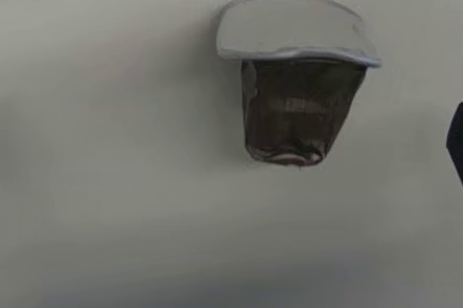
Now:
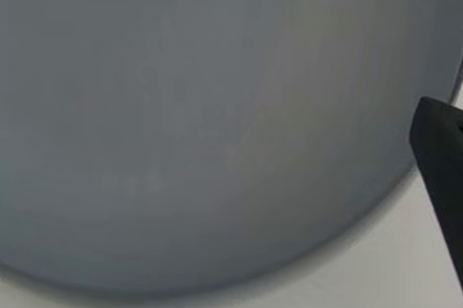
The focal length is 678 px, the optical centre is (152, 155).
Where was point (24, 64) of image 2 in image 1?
out of view
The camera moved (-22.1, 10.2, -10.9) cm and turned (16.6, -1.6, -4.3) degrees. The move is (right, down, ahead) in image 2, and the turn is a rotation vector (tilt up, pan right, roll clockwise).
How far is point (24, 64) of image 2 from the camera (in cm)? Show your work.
Match in image 1: out of view, so can't triangulate
Depth ≈ 25.3 cm
